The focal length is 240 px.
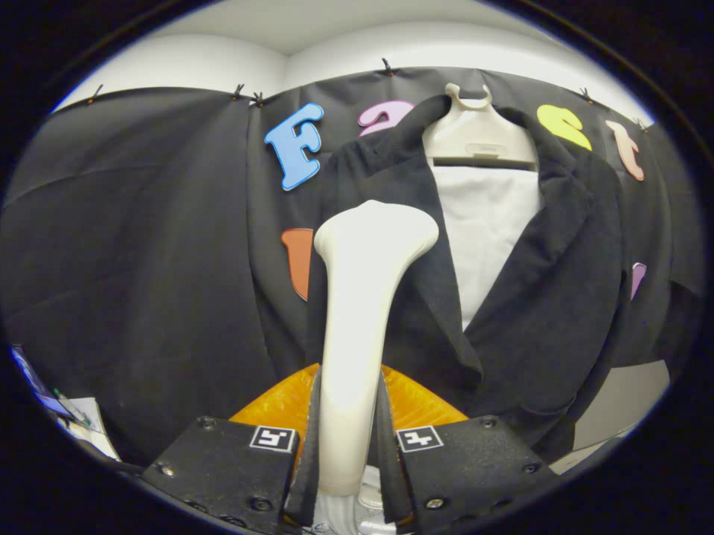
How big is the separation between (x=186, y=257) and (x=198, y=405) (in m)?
0.687

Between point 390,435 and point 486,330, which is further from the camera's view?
point 486,330

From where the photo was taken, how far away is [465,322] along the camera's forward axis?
0.230m

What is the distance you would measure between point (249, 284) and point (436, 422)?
87.9cm

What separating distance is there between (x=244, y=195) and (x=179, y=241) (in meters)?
0.318

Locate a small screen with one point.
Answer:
(56, 406)

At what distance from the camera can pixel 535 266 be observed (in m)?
0.176

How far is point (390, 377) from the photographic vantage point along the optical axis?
12.0 cm

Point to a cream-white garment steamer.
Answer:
[364, 297]

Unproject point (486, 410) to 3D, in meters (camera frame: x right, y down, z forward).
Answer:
(0.158, 0.197, 0.204)

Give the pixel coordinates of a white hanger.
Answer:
[478,134]

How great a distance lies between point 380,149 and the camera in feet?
0.802

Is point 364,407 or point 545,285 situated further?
point 545,285

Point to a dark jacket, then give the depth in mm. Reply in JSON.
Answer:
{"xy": [539, 297], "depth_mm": 182}

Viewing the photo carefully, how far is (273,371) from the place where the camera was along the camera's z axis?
915mm

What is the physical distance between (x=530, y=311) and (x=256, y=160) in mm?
987

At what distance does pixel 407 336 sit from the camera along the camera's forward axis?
0.804 feet

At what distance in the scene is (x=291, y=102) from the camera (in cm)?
70.9

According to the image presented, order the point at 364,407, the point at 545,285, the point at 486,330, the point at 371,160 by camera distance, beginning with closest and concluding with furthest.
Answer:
the point at 364,407 < the point at 545,285 < the point at 486,330 < the point at 371,160

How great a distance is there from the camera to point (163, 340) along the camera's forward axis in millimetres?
578

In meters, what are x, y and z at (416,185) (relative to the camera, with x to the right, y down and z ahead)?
(0.062, -0.099, 0.233)
